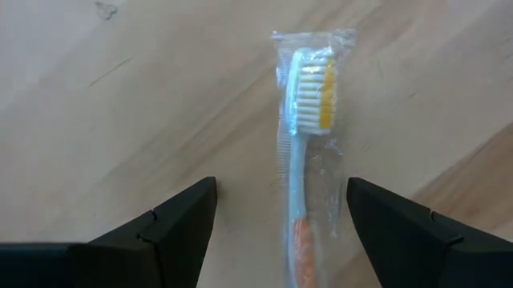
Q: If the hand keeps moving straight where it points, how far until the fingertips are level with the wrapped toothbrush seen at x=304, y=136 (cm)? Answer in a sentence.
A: Along where the gripper points, the separation between its tips and the wrapped toothbrush seen at x=304, y=136 is 0.5 cm.
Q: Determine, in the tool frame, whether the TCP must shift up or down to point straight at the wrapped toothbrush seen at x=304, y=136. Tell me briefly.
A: Move the gripper up.
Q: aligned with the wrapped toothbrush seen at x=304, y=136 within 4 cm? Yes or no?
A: Yes
